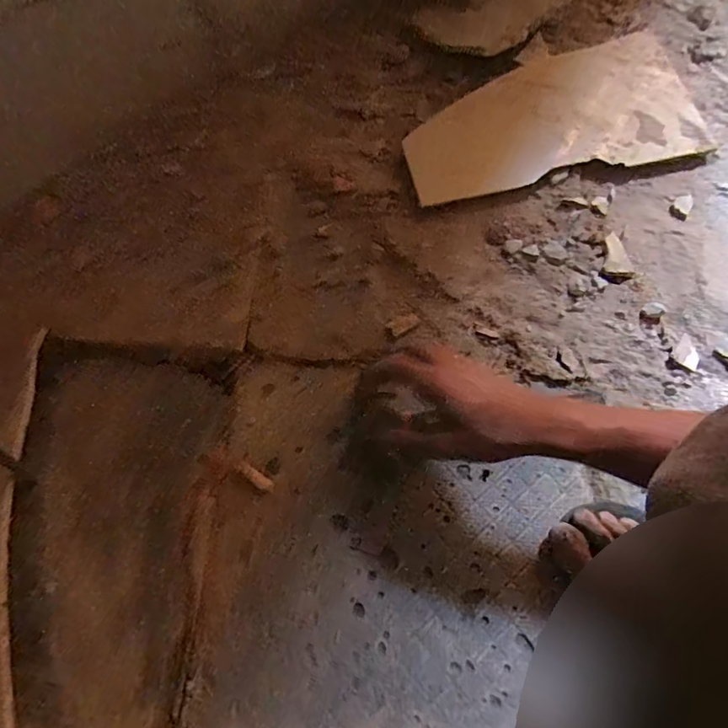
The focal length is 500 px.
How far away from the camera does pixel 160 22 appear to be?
0.595m

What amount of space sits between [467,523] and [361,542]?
0.366ft

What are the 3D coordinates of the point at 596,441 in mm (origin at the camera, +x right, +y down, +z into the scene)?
(176, 58, 381)

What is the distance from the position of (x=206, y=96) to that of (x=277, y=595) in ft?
1.975

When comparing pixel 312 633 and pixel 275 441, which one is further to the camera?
pixel 275 441

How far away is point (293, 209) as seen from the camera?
0.635m

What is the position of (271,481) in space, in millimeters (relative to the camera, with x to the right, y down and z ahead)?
(-98, 124, 534)

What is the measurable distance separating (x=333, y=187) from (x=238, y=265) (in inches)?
6.04

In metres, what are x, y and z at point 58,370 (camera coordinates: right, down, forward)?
(-0.353, 0.007, 0.584)

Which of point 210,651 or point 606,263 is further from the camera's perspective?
point 606,263

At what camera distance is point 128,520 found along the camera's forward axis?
0.529 meters

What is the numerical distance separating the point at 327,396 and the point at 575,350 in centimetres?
28.6

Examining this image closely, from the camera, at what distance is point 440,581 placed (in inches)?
20.08

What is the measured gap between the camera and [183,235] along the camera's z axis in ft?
2.076

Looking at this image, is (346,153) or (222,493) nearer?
(222,493)

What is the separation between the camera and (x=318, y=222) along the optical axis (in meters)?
0.627

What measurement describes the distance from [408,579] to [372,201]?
43.3 centimetres

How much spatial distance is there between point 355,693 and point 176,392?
0.361 meters

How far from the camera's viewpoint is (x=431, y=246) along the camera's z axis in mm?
612

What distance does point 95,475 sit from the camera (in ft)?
1.768

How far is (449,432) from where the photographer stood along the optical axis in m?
0.406
